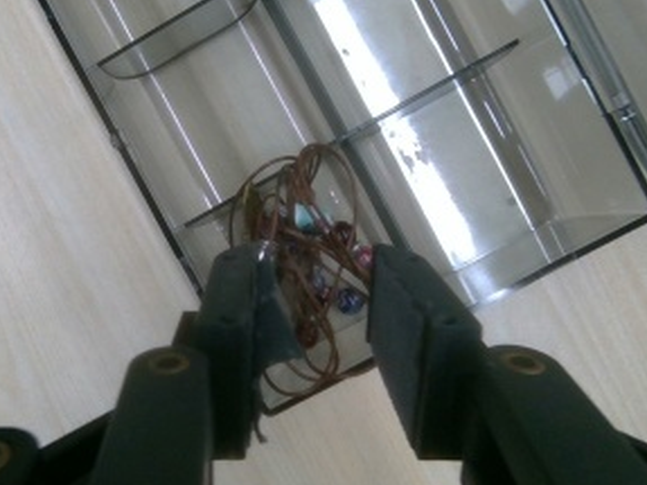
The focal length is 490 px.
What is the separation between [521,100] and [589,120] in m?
0.025

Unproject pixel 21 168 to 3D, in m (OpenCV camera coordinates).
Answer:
(-0.116, -0.029, 0.176)

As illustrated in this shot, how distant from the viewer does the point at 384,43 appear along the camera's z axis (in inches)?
7.09

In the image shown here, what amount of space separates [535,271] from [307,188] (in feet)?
0.291

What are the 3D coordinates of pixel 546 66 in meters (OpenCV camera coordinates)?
(0.078, -0.062, 0.184)

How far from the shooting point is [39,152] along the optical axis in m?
0.176

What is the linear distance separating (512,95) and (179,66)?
121mm

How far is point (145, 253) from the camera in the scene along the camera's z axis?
0.591 feet

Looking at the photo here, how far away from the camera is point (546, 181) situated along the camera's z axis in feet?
0.612

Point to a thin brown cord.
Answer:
(300, 204)

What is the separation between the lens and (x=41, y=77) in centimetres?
17.5

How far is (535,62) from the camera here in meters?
0.183

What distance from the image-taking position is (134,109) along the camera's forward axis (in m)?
0.177

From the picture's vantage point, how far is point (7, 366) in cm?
17.9

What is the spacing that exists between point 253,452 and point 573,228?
0.477 ft
